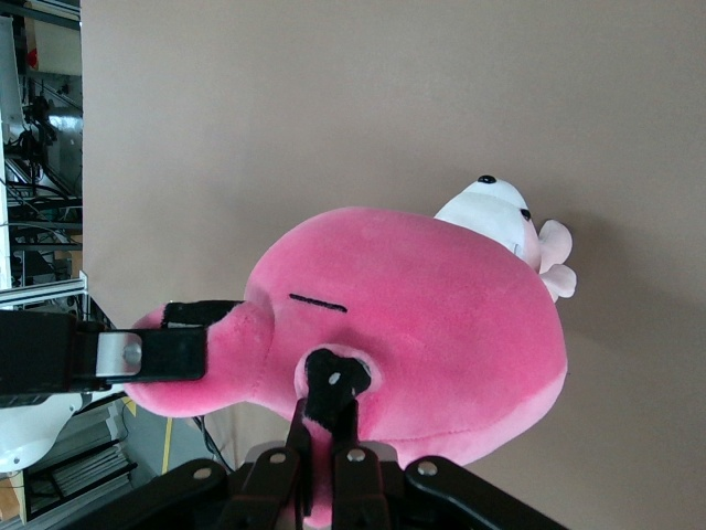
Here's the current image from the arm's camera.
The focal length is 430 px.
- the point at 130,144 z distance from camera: 1070 mm
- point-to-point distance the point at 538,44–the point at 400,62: 172 mm
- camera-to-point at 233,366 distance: 184 mm
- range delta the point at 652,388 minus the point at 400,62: -128 mm
